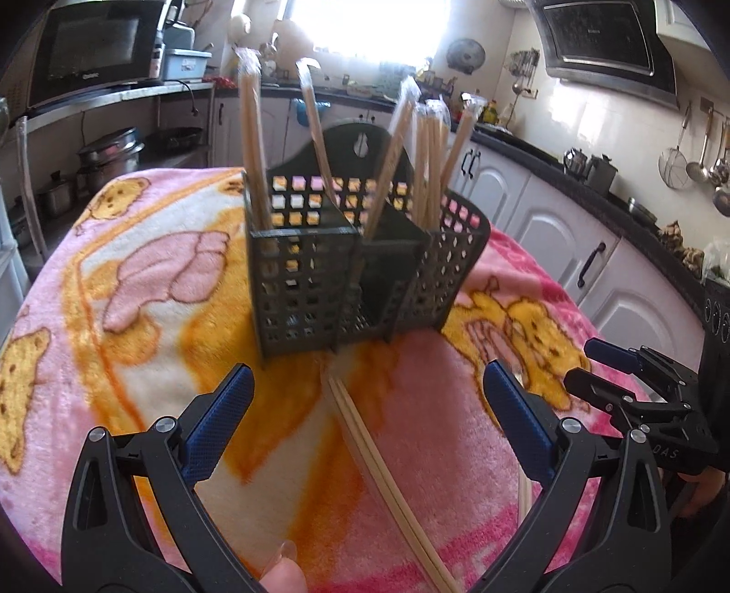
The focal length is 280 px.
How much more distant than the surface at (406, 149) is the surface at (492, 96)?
The range offset of the surface at (492, 96) beyond the surface at (406, 149) is 135.9 cm.

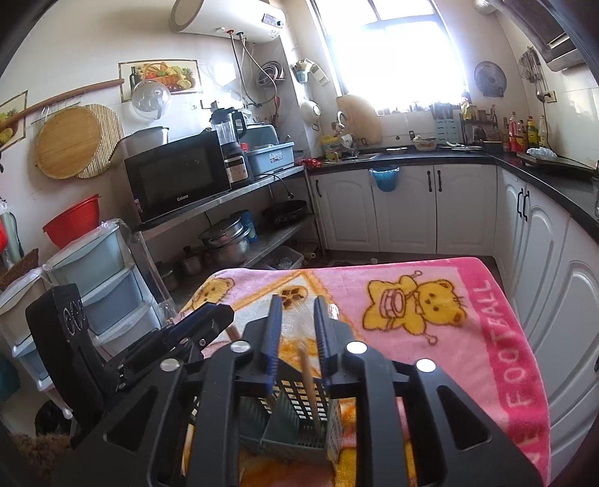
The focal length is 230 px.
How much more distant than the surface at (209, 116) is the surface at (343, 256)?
The range offset of the surface at (343, 256) beyond the surface at (209, 116) is 45.8 cm.

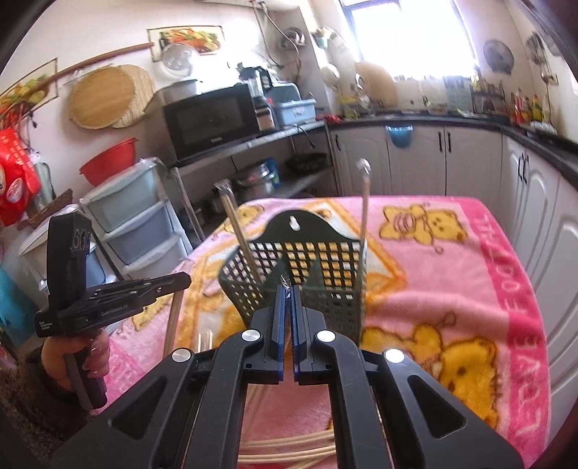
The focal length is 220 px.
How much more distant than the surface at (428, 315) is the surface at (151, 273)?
The range offset of the surface at (151, 273) beyond the surface at (428, 315) is 54.3 cm.

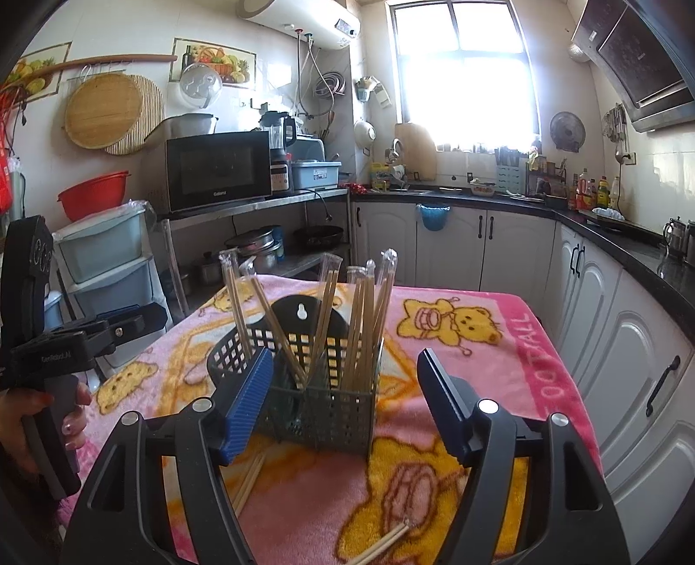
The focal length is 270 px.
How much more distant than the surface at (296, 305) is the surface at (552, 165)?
The range offset of the surface at (552, 165) beyond the surface at (296, 305) is 97.9 cm.

